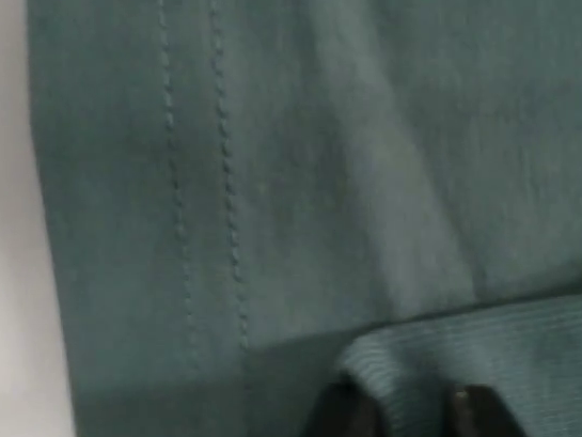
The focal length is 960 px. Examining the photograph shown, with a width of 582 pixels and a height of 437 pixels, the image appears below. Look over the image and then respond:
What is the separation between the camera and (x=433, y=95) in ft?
0.36

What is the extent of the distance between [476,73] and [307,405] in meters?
0.04

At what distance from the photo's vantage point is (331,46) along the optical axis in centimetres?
11.0

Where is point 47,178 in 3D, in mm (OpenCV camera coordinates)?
(-28, -5, 117)

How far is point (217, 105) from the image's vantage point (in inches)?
4.44

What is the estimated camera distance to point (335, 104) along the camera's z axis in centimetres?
11.1

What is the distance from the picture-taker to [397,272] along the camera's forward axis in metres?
0.11

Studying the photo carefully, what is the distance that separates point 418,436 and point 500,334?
0.050 ft

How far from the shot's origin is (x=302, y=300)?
4.51 inches

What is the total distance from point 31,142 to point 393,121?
0.143 ft

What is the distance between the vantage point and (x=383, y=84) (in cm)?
11.1

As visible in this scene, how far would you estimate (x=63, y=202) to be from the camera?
11.7cm

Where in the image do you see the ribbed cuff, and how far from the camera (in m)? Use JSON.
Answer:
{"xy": [580, 353], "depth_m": 0.110}

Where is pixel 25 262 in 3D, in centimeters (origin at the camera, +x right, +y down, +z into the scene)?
(-3.2, 0.5, 12.2)

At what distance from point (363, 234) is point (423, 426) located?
0.078ft
